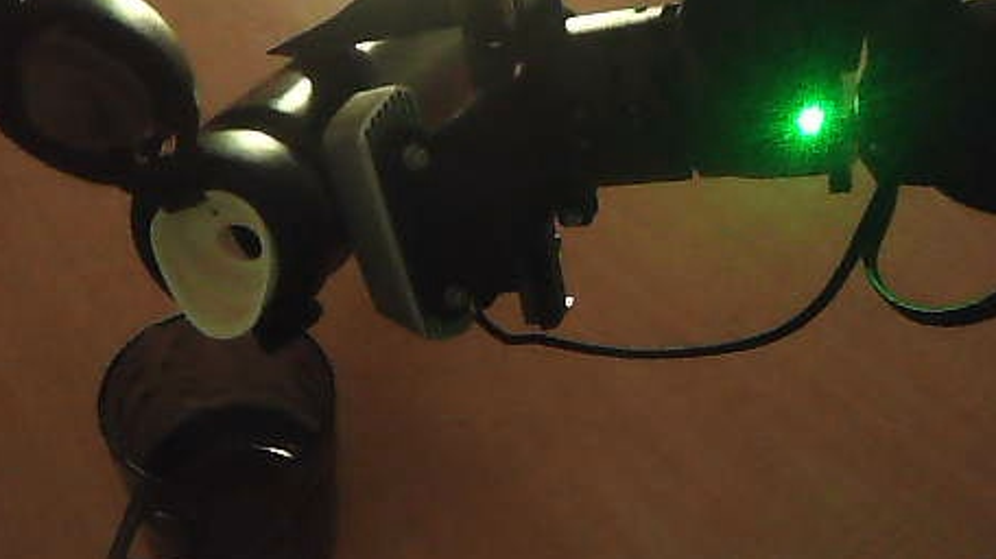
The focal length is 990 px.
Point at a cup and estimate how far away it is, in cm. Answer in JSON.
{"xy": [215, 426], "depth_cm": 39.0}
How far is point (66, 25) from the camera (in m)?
0.250
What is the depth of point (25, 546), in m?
0.395
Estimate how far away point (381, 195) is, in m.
0.286
